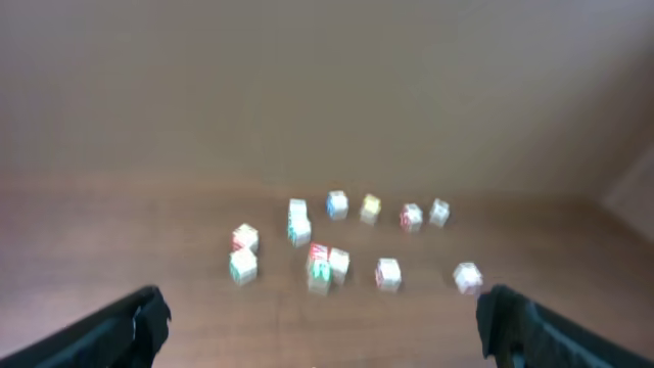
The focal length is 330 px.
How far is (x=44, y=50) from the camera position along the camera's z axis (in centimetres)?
47.8

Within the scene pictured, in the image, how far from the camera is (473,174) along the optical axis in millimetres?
796

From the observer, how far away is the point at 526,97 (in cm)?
68.8

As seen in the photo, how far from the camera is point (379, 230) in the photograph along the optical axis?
0.65 meters

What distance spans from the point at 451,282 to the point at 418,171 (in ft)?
0.89

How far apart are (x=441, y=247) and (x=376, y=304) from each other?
0.21 m

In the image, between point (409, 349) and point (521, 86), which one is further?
point (521, 86)

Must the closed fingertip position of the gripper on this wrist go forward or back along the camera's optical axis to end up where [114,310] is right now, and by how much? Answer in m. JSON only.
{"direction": "back", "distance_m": 0.020}

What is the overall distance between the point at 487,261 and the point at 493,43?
408 millimetres

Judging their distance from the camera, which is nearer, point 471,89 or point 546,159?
point 471,89

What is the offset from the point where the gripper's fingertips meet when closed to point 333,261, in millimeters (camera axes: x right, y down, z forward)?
(11, 86, 425)

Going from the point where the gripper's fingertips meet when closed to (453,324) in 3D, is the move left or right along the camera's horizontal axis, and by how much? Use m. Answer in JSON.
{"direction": "right", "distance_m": 0.194}

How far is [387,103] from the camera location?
0.64m

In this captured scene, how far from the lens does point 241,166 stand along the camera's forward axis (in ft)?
2.18

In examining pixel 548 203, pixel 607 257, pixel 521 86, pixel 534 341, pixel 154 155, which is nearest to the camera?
pixel 534 341

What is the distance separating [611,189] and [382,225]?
73.2 cm

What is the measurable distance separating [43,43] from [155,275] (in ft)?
1.22

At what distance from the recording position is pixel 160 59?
1.688 feet

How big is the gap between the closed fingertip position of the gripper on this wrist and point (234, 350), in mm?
376

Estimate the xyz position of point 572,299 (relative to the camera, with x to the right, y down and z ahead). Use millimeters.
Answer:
(452, 210, 604)

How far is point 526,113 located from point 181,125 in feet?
2.32

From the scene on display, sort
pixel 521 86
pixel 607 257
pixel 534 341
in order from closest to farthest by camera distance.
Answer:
pixel 534 341, pixel 521 86, pixel 607 257

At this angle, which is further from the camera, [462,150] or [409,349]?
[462,150]

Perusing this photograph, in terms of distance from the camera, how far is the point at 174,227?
0.54 m

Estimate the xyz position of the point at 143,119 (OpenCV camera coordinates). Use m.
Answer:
(-0.317, -0.113, 0.568)

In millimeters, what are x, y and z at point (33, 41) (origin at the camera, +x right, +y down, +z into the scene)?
(-419, -204, 468)

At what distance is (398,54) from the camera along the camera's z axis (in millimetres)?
581
